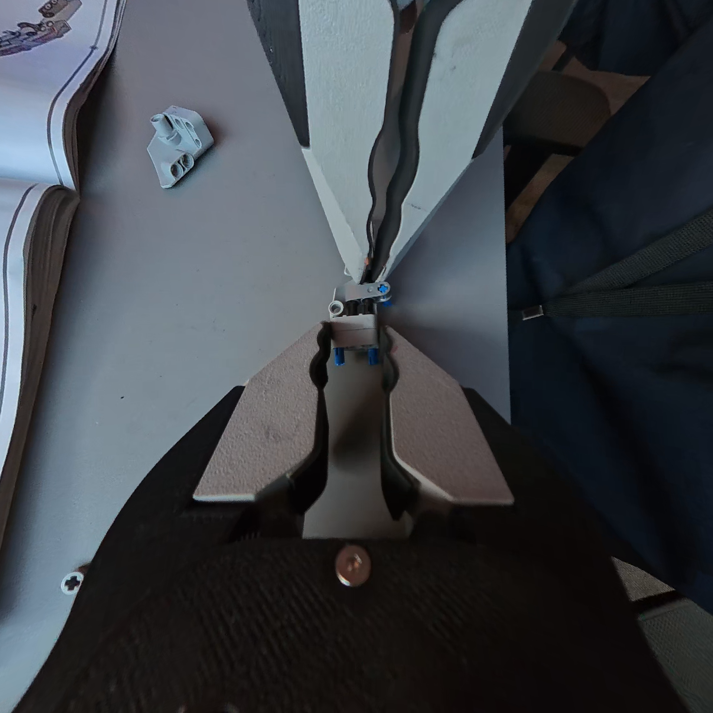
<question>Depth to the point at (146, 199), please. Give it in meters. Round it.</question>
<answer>approx. 0.15 m</answer>
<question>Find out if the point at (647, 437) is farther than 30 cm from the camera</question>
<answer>no</answer>
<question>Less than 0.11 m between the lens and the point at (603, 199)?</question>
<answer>no</answer>
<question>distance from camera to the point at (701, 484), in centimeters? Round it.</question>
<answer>approx. 15 cm</answer>
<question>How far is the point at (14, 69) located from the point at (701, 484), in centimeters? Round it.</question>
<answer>approx. 39 cm</answer>
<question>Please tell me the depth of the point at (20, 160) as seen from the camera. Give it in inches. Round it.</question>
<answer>approx. 5 in</answer>
